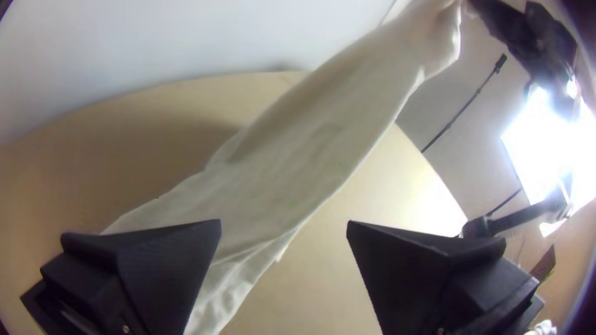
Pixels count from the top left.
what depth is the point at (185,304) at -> Approximately 0.068 m.
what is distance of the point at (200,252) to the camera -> Approximately 0.083 m.
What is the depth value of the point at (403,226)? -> Estimated at 0.397 m.
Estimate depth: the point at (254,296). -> Close to 0.238 m.
